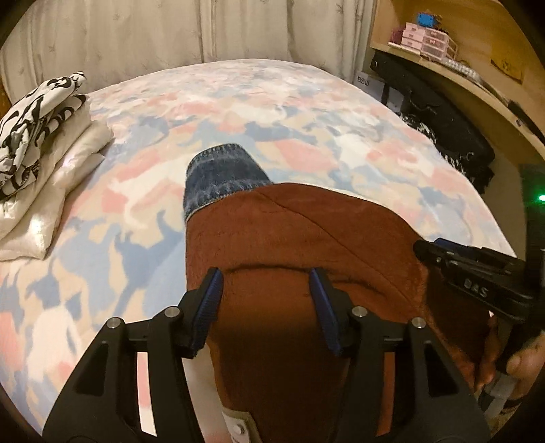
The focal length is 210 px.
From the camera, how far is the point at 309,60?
1012 mm

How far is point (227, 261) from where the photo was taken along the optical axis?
0.14 m

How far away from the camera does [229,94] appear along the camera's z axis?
502 mm

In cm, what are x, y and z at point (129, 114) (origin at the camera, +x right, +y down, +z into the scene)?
(-36.9, -27.1, 42.5)

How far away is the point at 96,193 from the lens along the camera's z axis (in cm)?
25.1

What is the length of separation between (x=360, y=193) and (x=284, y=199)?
17.8 centimetres

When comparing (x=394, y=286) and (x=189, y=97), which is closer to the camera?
(x=394, y=286)

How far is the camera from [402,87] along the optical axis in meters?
0.76

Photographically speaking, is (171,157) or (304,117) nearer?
(171,157)

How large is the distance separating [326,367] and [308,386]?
0.01 meters

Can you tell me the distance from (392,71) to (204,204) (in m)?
1.21

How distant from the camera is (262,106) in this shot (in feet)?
1.51

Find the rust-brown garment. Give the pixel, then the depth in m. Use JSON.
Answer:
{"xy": [300, 231], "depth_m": 0.150}

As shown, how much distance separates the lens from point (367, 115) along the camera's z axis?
1.642 ft

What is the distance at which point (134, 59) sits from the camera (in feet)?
2.59

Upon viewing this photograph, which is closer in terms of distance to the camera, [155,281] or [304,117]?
[155,281]

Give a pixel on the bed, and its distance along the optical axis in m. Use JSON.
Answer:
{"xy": [307, 112], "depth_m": 0.460}

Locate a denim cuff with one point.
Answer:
(217, 177)

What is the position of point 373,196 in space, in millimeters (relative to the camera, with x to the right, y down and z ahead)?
(165, -31, 296)

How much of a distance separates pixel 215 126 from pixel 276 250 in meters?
0.33
